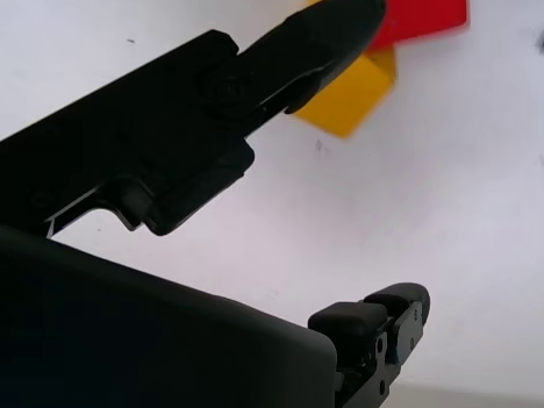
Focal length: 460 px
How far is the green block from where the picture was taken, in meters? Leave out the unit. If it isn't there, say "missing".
missing
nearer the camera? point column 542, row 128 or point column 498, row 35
point column 498, row 35
